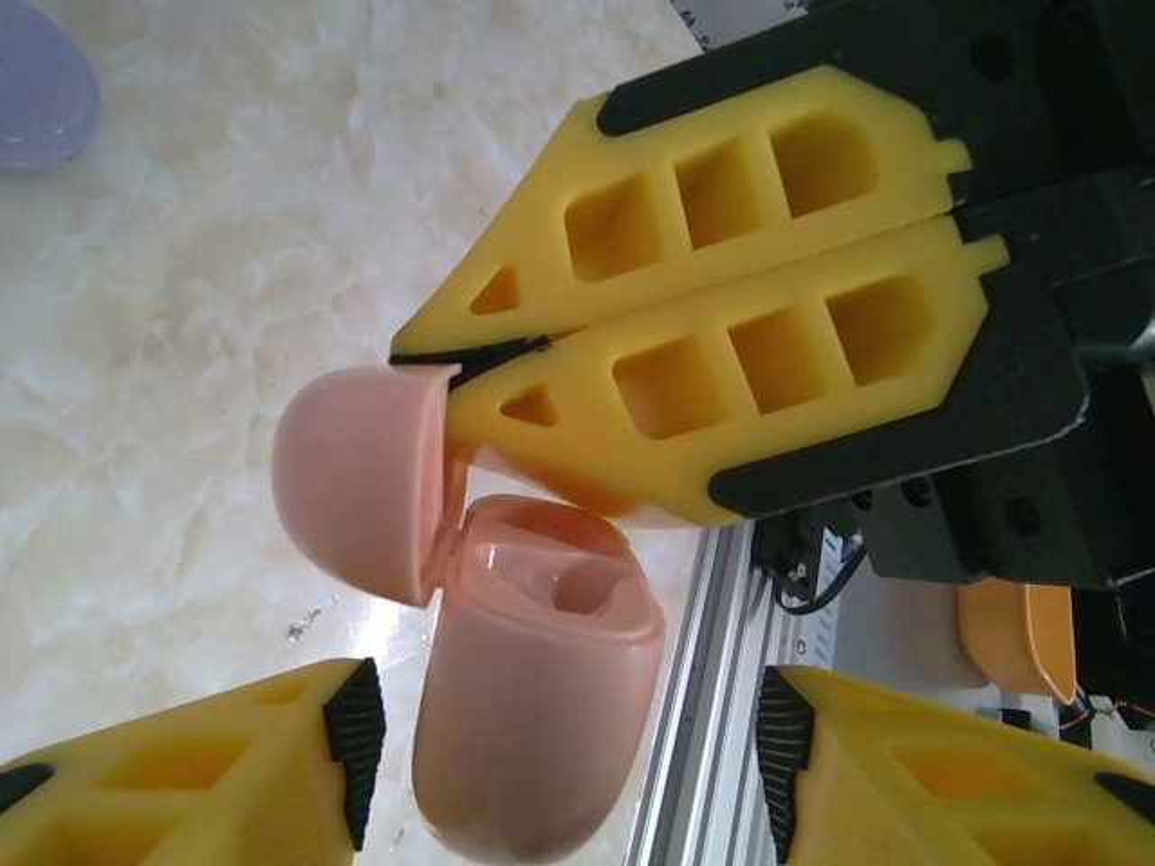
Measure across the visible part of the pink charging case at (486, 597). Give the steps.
Physical span ~ 5.0 cm
Endpoints: (377, 369), (597, 826)
Apparent span = sqrt((597 - 377)**2 + (826 - 369)**2) = 507 px
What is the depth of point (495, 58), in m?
0.36
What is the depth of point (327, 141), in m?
0.28
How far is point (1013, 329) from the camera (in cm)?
7.3
